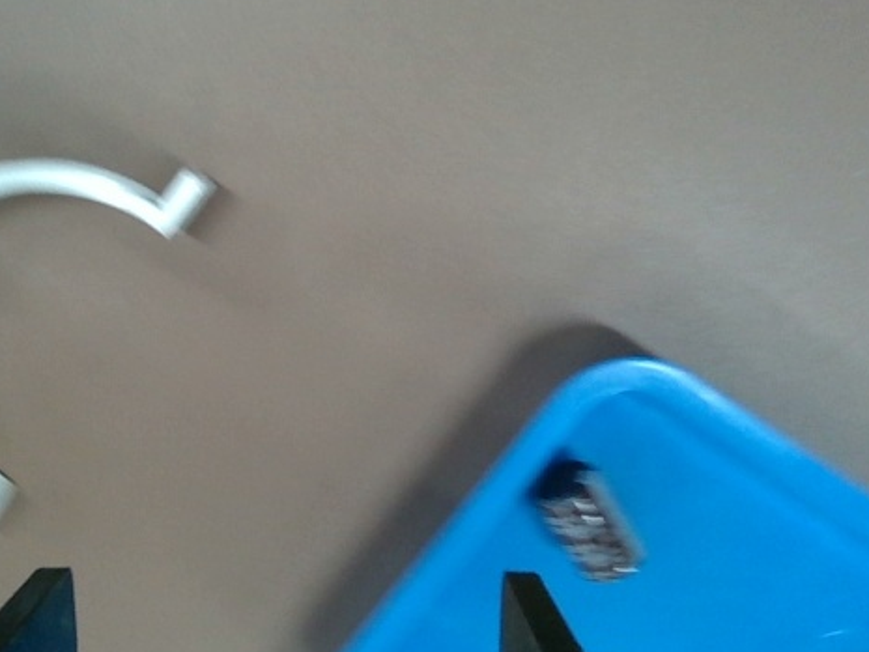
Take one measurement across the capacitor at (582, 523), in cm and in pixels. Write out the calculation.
True span ~ 2.9 cm
Endpoints: (555, 540), (614, 504)
Span in the image = sqrt((614 - 555)**2 + (540 - 504)**2) = 69 px
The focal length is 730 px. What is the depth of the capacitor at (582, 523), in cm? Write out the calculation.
Distance from the camera = focal length * true span / span in the image = 730 * 2.9 / 69 = 30.7 cm
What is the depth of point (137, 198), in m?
0.274
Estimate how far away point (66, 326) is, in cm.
31.4
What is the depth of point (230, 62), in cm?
28.0
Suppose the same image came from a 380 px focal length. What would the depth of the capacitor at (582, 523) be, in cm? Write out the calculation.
Distance from the camera = focal length * true span / span in the image = 380 * 2.9 / 69 = 16.0 cm
